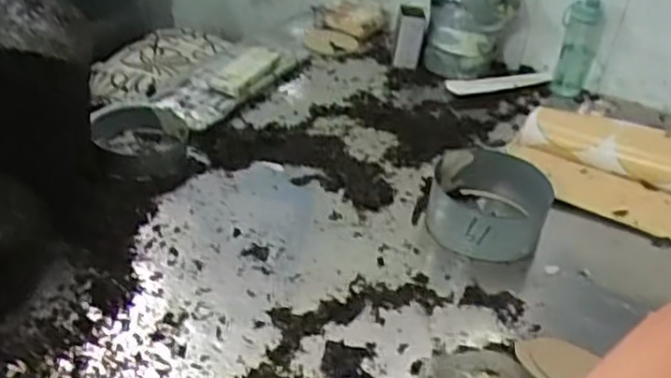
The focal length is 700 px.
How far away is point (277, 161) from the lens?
1286mm

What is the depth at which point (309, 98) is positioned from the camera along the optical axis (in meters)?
1.543

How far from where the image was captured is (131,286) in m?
0.985

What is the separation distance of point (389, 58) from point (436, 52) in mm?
137

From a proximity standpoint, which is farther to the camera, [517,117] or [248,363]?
[517,117]

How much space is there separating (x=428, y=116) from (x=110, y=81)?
2.679 feet

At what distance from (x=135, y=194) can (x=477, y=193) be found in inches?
23.42

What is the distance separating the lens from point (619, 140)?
1.386 meters

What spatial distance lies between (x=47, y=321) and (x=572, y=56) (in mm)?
1327

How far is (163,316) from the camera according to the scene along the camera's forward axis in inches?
36.87

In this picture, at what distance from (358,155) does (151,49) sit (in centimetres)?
78.6

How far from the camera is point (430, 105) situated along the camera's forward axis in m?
1.625

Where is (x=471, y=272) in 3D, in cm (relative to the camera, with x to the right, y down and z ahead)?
(20.9, 12.9, 108.5)

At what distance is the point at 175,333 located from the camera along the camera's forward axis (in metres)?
0.915

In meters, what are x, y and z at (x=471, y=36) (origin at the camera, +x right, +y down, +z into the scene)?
(0.334, -0.375, 1.729)

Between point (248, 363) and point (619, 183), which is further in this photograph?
point (619, 183)

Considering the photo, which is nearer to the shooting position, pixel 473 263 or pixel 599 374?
pixel 599 374

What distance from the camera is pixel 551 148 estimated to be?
1411 mm

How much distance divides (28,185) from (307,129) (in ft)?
1.909

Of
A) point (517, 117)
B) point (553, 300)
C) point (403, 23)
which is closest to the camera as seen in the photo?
point (553, 300)

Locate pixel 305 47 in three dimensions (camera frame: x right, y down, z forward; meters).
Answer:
(-0.077, -0.361, 1.798)

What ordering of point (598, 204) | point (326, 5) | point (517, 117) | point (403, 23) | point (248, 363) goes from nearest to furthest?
1. point (248, 363)
2. point (598, 204)
3. point (517, 117)
4. point (403, 23)
5. point (326, 5)

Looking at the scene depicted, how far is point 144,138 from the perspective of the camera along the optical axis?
130.6 centimetres
